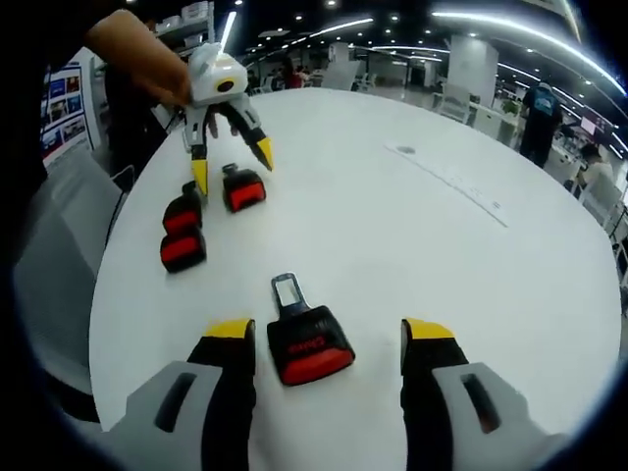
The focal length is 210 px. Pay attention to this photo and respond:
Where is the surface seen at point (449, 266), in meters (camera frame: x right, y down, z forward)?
(0.133, 0.035, 0.181)

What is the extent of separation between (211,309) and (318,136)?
45.0 centimetres

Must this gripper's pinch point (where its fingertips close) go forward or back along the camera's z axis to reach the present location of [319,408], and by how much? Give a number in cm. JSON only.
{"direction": "back", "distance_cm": 2.4}

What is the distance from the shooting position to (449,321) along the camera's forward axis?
0.140 metres

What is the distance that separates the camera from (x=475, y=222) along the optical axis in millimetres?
228

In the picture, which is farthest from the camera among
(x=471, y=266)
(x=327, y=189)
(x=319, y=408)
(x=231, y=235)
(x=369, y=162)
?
(x=369, y=162)

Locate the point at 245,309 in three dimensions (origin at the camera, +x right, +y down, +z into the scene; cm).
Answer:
(-6.3, 6.6, 16.0)

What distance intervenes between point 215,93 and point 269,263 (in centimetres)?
22.6

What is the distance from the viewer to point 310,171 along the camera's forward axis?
33.3 cm

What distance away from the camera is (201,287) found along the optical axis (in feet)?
0.572

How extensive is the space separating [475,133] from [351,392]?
98.3 cm

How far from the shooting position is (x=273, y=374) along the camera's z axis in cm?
12.0

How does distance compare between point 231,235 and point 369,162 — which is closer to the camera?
point 231,235

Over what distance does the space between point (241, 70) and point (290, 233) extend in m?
0.221

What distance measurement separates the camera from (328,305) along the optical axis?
0.530 ft

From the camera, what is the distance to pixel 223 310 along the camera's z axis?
0.517 ft

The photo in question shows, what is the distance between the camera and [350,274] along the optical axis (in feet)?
0.604

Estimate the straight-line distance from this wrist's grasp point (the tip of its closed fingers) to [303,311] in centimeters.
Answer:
2.9

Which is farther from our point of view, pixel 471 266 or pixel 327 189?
pixel 327 189

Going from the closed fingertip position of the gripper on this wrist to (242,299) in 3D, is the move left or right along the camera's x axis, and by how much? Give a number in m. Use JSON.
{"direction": "left", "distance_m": 0.072}

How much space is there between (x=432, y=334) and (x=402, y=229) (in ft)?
0.521

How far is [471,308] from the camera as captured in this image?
0.472 ft

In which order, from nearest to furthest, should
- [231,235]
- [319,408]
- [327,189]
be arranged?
[319,408] → [231,235] → [327,189]

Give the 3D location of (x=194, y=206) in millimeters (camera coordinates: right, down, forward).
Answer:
(-155, -31, 221)

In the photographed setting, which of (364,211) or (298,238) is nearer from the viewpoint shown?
(298,238)

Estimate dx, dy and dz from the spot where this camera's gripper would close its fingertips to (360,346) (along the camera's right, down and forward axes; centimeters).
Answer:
(2.6, 2.3, 0.9)
